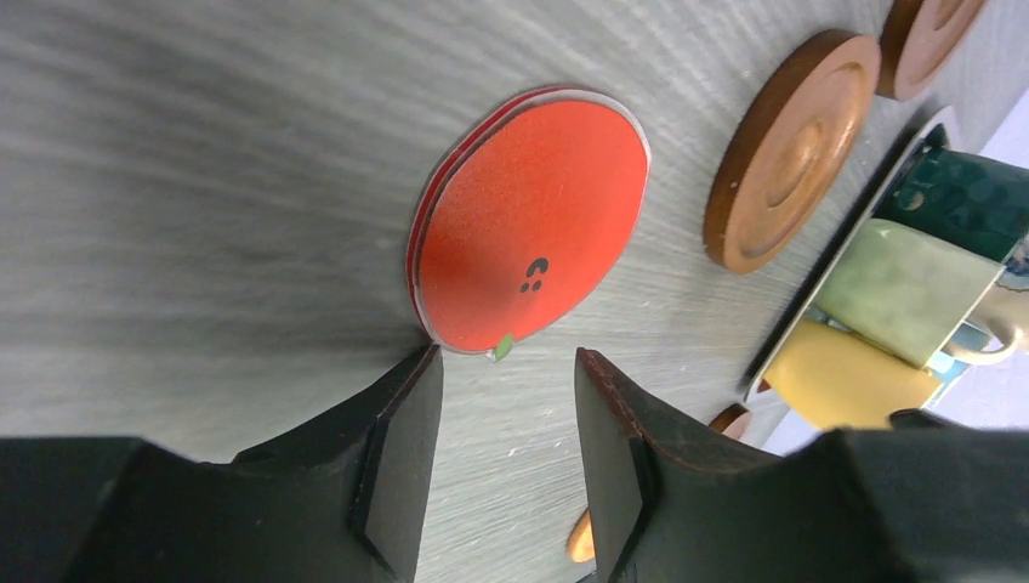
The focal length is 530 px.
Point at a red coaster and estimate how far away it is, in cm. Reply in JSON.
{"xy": [527, 213], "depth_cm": 14.2}
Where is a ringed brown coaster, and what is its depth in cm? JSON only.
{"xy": [799, 130], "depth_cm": 21.9}
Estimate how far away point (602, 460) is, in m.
0.100
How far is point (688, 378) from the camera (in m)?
0.327
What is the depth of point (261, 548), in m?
0.050
